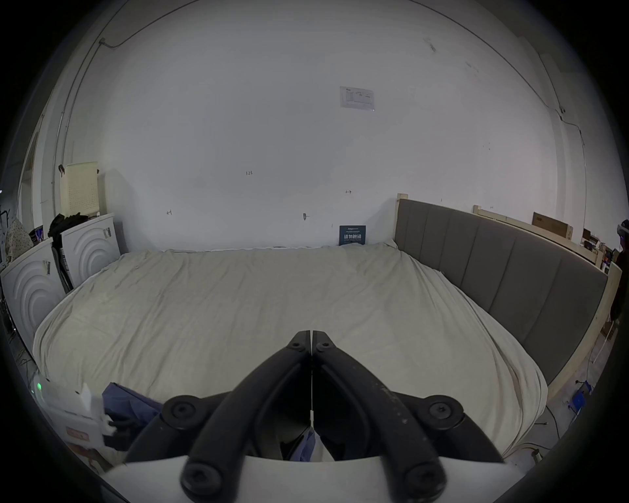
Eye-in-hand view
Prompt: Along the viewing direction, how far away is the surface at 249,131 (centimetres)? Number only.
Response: 93.2

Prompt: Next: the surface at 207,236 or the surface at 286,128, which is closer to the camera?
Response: surface at 286,128

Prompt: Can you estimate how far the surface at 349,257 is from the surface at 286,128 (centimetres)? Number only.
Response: 84.7

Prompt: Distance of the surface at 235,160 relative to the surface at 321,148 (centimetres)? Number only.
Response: 53.5

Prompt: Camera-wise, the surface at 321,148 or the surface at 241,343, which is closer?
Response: surface at 241,343

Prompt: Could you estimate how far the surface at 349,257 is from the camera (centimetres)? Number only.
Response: 94.5

